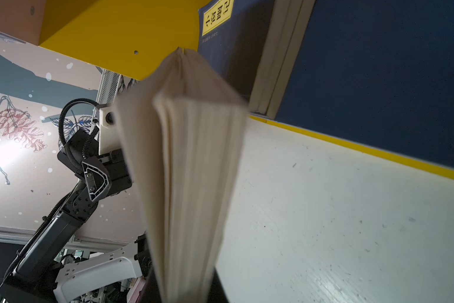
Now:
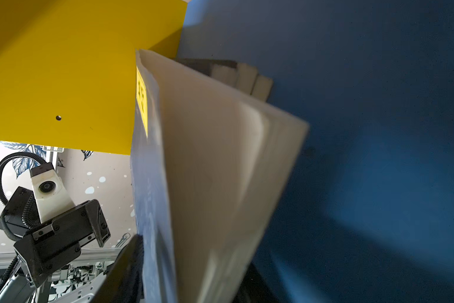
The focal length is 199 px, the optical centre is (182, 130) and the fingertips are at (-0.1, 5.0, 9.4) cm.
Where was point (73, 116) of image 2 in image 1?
[144, 52]
